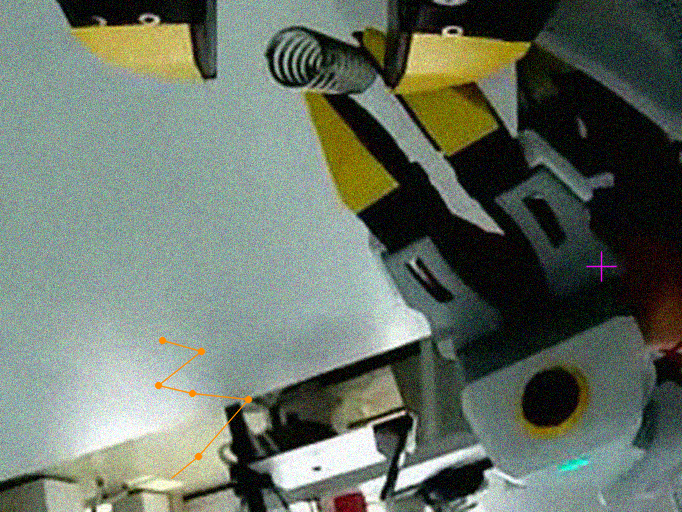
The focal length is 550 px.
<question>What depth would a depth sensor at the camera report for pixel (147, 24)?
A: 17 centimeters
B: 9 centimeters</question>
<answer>B</answer>
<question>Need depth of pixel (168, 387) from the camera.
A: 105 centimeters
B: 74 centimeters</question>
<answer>B</answer>
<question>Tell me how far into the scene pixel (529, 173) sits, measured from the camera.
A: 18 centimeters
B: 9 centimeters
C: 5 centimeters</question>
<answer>A</answer>
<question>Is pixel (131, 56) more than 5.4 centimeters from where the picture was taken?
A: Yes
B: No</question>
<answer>A</answer>
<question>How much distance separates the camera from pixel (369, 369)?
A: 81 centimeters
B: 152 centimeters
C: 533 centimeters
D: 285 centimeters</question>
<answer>D</answer>
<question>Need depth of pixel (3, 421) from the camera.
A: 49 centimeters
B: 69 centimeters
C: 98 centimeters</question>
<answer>B</answer>
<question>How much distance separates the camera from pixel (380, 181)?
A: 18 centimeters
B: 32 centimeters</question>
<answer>A</answer>
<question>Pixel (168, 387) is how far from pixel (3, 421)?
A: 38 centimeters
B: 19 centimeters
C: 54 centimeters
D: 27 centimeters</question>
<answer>D</answer>
